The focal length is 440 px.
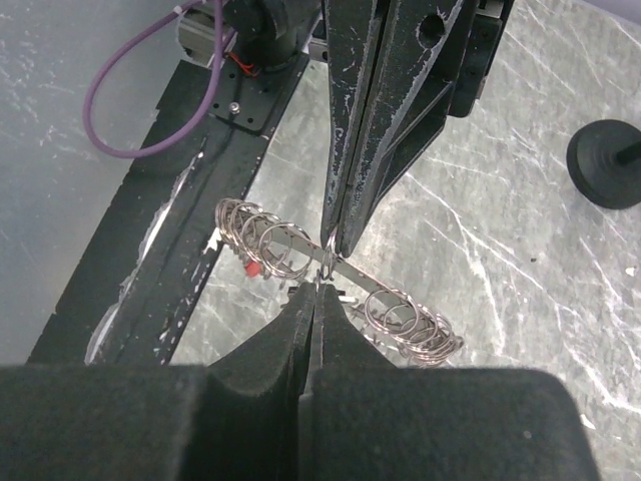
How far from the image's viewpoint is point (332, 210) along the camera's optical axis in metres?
0.16

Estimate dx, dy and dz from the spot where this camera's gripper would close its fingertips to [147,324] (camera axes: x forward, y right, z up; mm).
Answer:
(278, -167, -63)

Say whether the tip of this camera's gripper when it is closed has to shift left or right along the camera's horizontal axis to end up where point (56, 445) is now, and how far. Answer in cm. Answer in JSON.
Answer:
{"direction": "left", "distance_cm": 1.7}

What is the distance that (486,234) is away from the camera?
479 millimetres

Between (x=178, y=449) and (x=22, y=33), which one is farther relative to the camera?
(x=22, y=33)

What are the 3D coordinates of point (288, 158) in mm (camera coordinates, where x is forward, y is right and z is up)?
(478, -34, 89)

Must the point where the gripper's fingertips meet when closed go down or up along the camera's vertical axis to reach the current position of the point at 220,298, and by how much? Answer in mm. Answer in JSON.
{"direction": "down", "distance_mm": 40}

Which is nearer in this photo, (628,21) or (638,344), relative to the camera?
(638,344)

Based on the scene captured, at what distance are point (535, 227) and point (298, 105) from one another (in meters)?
0.30

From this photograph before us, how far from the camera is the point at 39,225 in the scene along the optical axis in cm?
43.6

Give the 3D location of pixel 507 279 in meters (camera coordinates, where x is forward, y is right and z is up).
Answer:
(0.471, 0.205, -0.042)

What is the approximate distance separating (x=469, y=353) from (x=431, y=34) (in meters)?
0.39

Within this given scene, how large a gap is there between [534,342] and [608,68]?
366 millimetres

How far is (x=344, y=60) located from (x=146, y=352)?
0.37 meters

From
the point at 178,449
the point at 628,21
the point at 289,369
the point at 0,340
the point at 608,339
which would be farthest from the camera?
the point at 628,21

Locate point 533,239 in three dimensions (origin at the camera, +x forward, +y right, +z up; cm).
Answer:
(48.3, 24.1, 0.1)

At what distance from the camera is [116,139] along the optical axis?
1.511ft

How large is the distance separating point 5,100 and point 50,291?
210 mm

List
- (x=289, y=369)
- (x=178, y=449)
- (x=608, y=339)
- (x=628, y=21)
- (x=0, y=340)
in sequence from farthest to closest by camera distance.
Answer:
1. (x=628, y=21)
2. (x=608, y=339)
3. (x=0, y=340)
4. (x=289, y=369)
5. (x=178, y=449)

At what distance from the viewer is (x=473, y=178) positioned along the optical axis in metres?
0.49

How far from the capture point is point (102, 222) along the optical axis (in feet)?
1.45

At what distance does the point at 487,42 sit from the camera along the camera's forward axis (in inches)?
6.12

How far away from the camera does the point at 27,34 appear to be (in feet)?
1.56

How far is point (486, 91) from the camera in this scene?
1.694 feet

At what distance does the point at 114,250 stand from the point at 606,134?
56.4 cm

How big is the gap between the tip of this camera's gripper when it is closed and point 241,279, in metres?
0.31

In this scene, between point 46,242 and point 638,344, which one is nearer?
point 46,242
